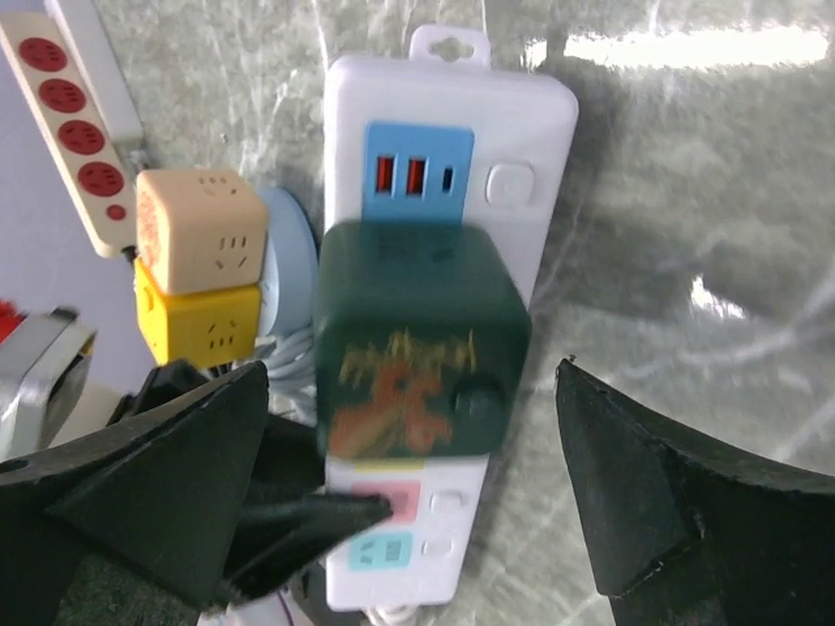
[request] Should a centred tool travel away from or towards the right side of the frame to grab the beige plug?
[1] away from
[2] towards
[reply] 1
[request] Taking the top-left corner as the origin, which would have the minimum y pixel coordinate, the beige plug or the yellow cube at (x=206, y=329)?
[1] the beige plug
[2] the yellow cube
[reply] 1
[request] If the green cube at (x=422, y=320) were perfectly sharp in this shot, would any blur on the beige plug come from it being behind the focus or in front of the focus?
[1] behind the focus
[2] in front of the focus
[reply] 1
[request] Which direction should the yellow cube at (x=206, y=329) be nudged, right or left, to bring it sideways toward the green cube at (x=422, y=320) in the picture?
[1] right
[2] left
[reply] 1
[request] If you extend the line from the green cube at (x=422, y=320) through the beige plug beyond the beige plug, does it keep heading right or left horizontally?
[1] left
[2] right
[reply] 1
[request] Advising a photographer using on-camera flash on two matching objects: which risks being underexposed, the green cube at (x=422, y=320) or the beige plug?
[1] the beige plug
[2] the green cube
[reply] 1
